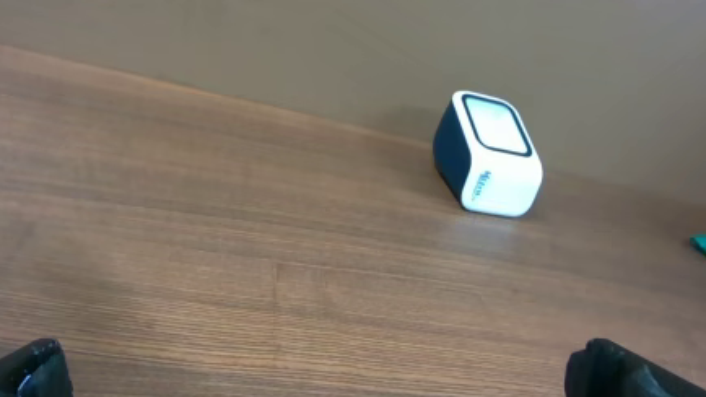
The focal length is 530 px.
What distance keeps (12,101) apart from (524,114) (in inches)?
22.70

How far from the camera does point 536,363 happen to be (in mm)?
393

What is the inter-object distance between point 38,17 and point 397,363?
49.9 cm

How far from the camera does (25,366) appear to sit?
8.1 cm

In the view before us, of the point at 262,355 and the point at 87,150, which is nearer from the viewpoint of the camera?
the point at 262,355

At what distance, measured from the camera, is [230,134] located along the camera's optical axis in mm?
531

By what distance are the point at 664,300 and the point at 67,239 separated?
0.54 meters

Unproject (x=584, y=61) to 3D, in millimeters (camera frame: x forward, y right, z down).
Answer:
(656, 285, -170)

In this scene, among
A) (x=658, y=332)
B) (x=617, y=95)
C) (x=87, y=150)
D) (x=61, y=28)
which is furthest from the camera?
(x=617, y=95)

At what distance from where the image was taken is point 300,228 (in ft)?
1.43

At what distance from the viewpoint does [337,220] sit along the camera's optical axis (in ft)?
1.52

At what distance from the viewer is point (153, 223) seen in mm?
381

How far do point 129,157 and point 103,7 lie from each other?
0.20m

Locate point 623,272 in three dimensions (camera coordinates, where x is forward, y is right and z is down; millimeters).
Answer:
(555, 277, 75)

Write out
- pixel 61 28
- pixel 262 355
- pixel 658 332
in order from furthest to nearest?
pixel 61 28 → pixel 658 332 → pixel 262 355

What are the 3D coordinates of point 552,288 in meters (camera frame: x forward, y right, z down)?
(0.485, 0.178, 0.081)

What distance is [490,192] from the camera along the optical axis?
0.55 meters

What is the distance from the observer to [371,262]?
429 millimetres

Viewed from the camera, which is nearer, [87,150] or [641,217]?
[87,150]

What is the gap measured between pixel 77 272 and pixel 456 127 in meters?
0.39

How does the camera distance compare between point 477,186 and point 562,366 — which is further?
point 477,186

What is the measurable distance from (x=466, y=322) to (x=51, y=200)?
0.32 metres

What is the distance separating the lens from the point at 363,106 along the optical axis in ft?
2.11
